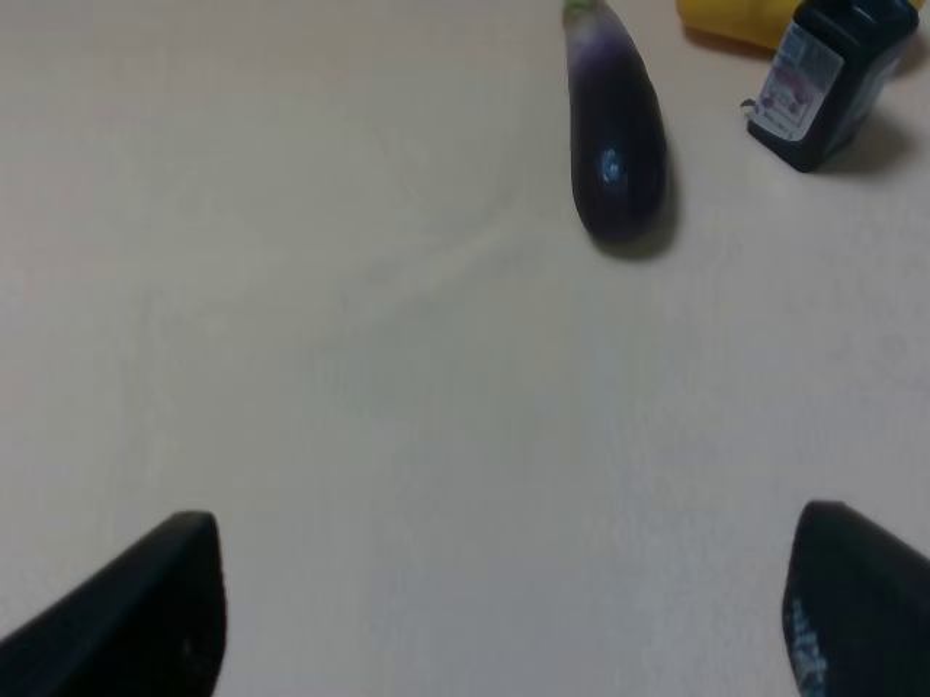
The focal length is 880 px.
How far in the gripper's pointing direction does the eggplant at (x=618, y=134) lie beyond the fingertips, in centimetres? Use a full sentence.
The approach-axis offset between the TCP and the eggplant at (x=618, y=134) is 25.5 cm.
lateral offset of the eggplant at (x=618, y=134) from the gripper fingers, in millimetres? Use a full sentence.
Laterally, the eggplant at (x=618, y=134) lies away from the gripper tips by 56 mm to the right.
